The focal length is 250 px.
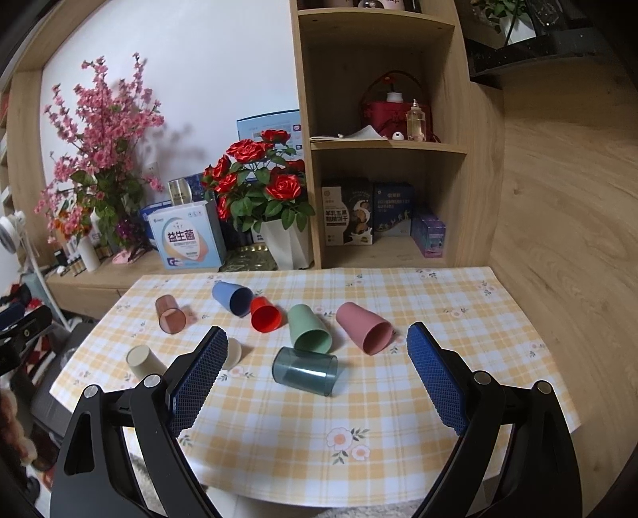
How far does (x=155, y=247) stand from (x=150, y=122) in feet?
2.054

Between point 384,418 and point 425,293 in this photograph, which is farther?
point 425,293

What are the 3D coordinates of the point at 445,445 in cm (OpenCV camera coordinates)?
(19.1, 26.4, 25.0)

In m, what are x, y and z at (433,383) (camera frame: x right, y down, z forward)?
(0.047, 0.047, 0.081)

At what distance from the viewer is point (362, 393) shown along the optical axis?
36.1cm

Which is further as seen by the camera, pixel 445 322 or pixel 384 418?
pixel 445 322

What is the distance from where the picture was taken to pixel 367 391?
0.363 m

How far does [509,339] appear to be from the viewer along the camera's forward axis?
391 mm

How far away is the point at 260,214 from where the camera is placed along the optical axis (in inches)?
24.20

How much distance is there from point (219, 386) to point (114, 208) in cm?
107.5

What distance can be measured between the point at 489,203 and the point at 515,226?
10.4cm

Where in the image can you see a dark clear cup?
(305, 370)

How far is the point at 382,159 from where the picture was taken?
856 millimetres

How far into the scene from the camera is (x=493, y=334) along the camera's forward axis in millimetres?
418

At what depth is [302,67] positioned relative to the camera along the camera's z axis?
43.8 cm

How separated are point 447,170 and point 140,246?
1.362 m

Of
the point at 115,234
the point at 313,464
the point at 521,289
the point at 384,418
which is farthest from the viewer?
the point at 115,234

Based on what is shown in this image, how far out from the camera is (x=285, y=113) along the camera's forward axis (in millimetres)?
741
